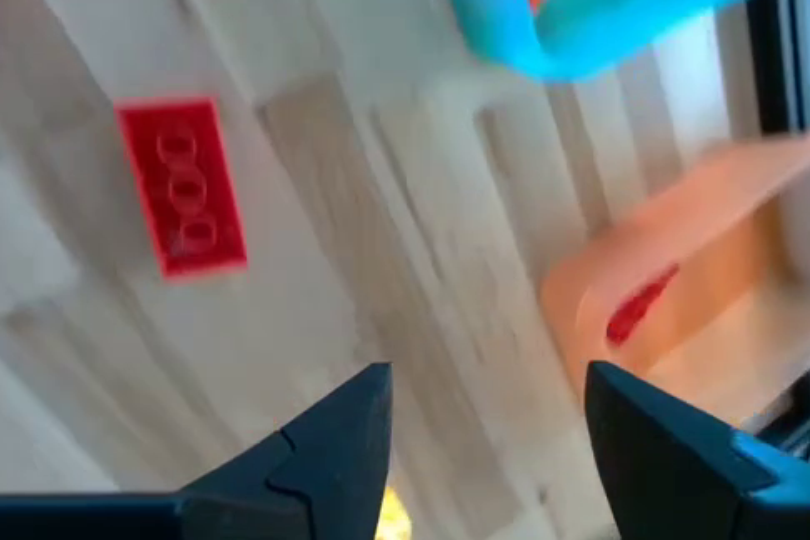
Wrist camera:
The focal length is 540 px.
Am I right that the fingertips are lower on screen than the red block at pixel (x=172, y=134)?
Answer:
Yes.
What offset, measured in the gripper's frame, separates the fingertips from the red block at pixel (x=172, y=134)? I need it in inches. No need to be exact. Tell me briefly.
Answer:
About 4in to the left, 2in up and 4in forward.
